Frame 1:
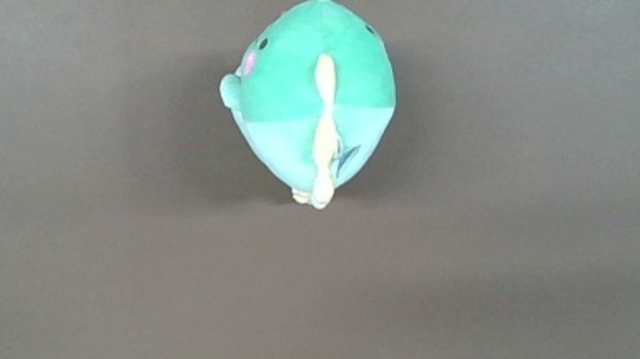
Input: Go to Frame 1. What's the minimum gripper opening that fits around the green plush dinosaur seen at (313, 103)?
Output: 105 millimetres.
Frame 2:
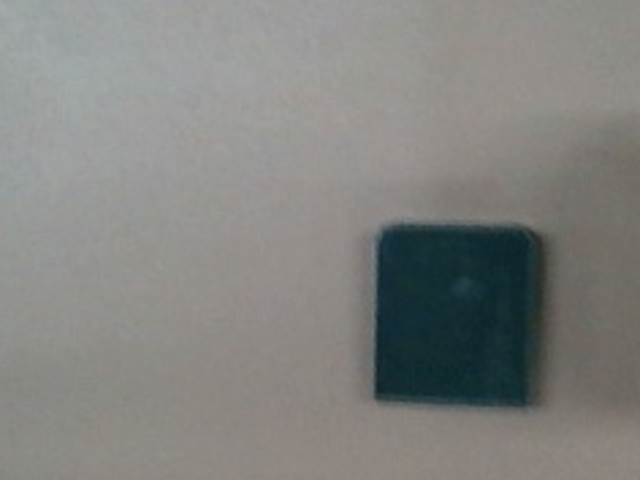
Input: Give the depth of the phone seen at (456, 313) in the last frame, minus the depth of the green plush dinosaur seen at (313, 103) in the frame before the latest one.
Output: 83 millimetres.
